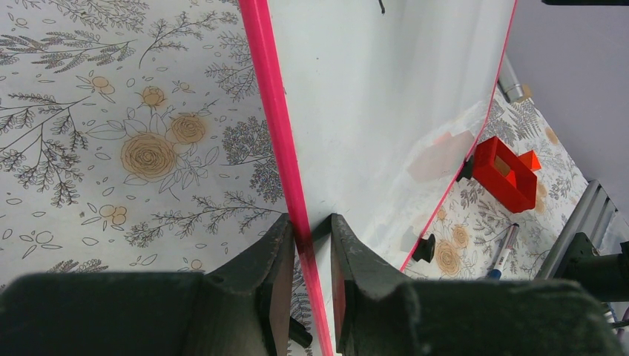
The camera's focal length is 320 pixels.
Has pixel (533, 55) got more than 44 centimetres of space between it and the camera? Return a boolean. True
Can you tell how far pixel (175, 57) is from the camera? 11.5 inches from the camera.
